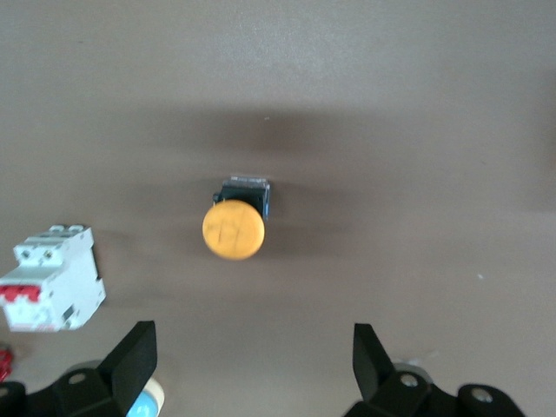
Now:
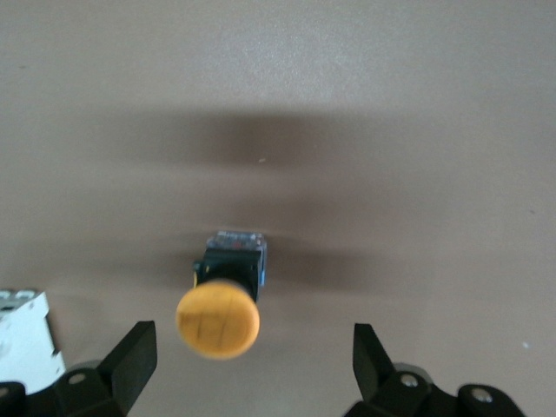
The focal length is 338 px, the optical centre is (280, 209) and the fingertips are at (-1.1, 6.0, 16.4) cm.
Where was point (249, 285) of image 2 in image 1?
[256, 208]
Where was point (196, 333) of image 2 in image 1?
[218, 238]
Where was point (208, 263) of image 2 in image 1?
[224, 195]
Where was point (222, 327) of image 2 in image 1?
[237, 233]
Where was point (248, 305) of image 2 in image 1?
[256, 216]
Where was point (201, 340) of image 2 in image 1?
[221, 243]
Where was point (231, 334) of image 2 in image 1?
[243, 238]
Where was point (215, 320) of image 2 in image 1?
[232, 227]
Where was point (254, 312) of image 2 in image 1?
[260, 222]
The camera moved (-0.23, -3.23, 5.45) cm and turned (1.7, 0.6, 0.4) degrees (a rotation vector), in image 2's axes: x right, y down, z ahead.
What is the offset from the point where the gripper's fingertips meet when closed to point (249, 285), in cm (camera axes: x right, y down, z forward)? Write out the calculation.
Same point in image 1: (256, 208)
Lens distortion: small
Corrected for the turn = (256, 208) rotated by (-1.7, -0.6, -0.4) degrees = (252, 218)
Parallax in y = 218 − 285 = -67 px
Pixels from centre = 218 − 209 = 9 px
Depth = (focal length × move down − pixels from centre × move ahead) / parallax = (338 × (-3.23) − 9 × 5.45) / (-67) = (-1091.74 − 49.05) / (-67) = -1140.79 / (-67) = 17.0 cm
Right of the camera = (x − centre x) × depth / focal length = (249 − 280) × 17.0 / 338 = -1.6 cm
Down from the camera = (y − centre y) × depth / focal length = (285 − 209) × 17.0 / 338 = 3.8 cm
From the fingertips = (right, down, depth) − fingertips = (-1.6, 3.8, 17.0) − (-1.1, 6.0, 16.4) = (-0.5, -2.2, 0.6) cm
Would the fingertips close on that exact spot? no
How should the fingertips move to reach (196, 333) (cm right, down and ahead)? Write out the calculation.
Same point in image 1: (218, 238)
Lens distortion: small
Corrected for the turn = (218, 238) rotated by (-1.7, -0.6, -0.4) degrees = (214, 249)
Parallax in y = 249 − 333 = -84 px
Pixels from centre = 249 − 209 = 40 px
Depth = (focal length × move down − pixels from centre × move ahead) / parallax = (338 × (-3.23) − 40 × 5.45) / (-84) = (-1091.74 − 218) / (-84) = -1309.74 / (-84) = 15.6 cm
Right of the camera = (x − centre x) × depth / focal length = (196 − 280) × 15.6 / 338 = -3.9 cm
Down from the camera = (y − centre y) × depth / focal length = (333 − 209) × 15.6 / 338 = 5.7 cm
From the fingertips = (right, down, depth) − fingertips = (-3.9, 5.7, 15.6) − (-1.1, 6.0, 16.4) = (-2.8, -0.3, -0.8) cm
Would the fingertips close on that exact spot? maybe
